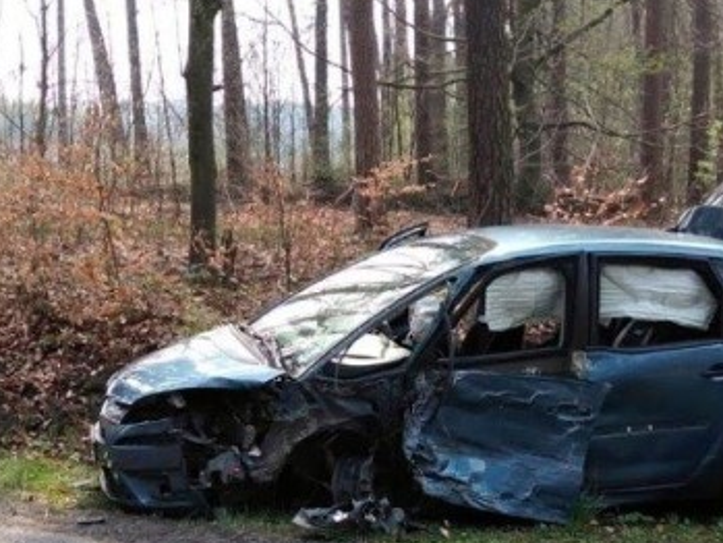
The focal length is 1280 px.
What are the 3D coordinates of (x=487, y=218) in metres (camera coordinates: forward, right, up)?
(12.44, 1.22, 0.49)

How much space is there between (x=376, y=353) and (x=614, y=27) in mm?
25841

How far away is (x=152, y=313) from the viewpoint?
1202 centimetres

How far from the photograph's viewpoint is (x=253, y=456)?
24.8 feet

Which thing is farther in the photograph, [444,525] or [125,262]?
[125,262]

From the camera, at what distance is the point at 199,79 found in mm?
14491

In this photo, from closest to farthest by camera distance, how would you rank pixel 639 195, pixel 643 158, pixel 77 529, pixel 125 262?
pixel 77 529, pixel 125 262, pixel 639 195, pixel 643 158

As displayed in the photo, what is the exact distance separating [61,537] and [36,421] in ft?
12.3

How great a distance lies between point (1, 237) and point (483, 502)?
21.9 ft

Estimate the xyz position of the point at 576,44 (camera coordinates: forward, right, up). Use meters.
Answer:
(23.61, 3.89, 4.04)

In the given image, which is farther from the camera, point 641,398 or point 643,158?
point 643,158

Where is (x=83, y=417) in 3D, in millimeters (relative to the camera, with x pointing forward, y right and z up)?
(10725, -2312, -1225)

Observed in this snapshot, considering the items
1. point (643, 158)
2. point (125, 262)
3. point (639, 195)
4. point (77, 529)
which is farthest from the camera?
point (643, 158)

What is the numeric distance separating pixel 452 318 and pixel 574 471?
1.19 m

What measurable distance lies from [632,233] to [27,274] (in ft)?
20.9

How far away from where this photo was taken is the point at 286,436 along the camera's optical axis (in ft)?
24.6

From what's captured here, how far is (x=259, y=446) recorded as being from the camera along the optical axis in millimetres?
7569

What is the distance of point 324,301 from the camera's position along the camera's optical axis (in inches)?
328

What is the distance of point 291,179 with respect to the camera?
14.9m

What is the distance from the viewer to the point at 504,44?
41.9 ft

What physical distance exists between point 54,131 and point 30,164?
2446mm

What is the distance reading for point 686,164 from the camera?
22342mm

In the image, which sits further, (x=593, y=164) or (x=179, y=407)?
(x=593, y=164)
